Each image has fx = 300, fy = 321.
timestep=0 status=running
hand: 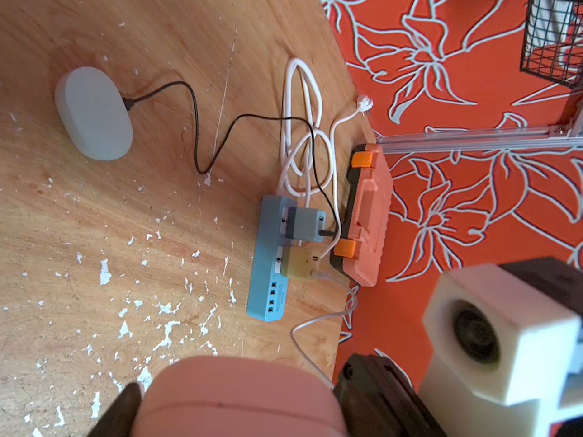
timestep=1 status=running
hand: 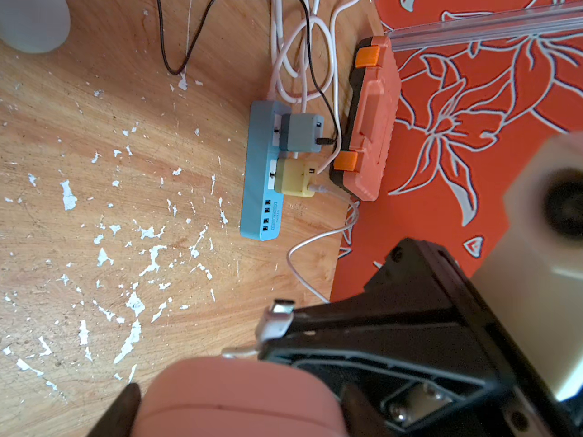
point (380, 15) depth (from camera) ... 77.2 cm
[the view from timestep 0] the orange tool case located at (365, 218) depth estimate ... 67.7 cm
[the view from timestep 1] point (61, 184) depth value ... 19.0 cm
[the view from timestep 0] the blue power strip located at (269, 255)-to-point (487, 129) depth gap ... 43.9 cm
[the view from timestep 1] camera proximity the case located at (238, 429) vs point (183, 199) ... the case located at (238, 429)
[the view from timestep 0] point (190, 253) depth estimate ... 31.0 cm
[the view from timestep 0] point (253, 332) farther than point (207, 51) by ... 11.1 cm
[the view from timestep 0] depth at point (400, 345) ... 77.4 cm
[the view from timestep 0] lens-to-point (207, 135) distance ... 32.1 cm
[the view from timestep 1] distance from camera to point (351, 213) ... 83.4 cm
